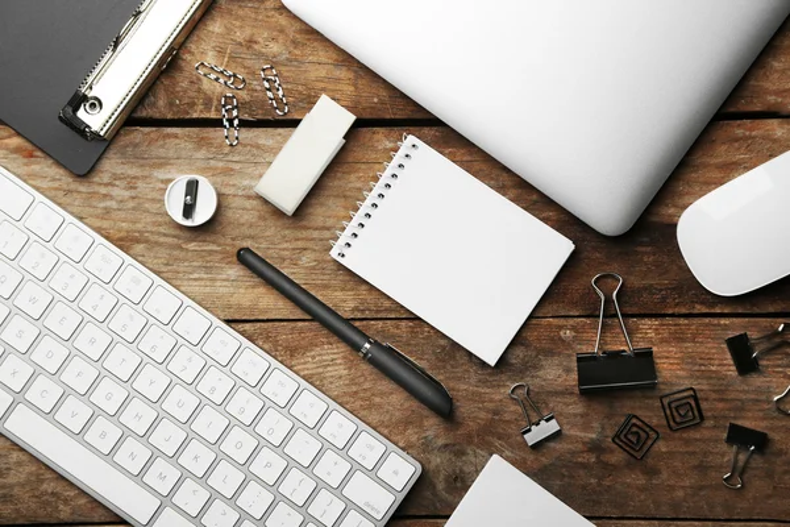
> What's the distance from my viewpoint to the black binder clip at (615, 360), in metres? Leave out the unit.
0.664
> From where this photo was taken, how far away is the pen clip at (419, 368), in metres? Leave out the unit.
0.668
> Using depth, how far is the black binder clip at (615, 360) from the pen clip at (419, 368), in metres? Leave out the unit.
0.104
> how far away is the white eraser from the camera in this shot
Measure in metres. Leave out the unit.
0.664
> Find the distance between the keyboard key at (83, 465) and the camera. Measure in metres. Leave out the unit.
0.645
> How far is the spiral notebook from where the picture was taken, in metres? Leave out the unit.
0.662
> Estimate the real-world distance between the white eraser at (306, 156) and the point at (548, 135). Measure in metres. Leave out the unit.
0.128
